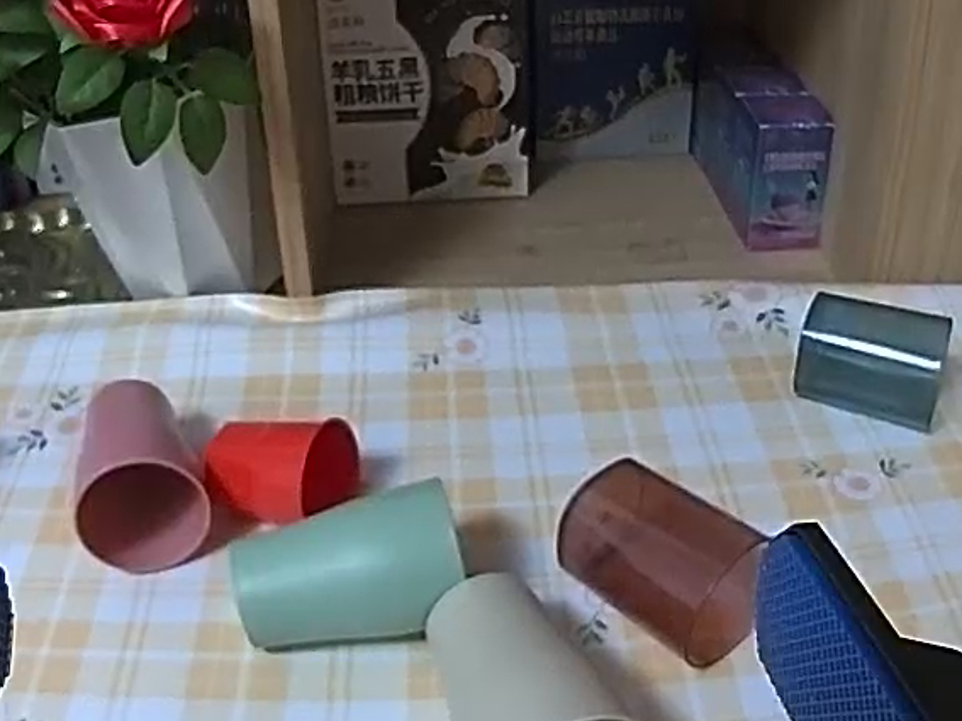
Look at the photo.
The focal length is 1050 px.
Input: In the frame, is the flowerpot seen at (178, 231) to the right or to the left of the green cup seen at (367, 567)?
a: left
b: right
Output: a
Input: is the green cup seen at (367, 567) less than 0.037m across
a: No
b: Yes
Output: a
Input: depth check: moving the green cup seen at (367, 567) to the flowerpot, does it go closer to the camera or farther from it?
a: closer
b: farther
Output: b
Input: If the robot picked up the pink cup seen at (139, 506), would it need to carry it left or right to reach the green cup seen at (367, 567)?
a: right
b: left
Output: a
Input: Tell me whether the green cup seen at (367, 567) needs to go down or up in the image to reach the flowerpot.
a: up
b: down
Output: a
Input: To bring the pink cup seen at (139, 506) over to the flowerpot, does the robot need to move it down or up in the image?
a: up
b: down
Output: a
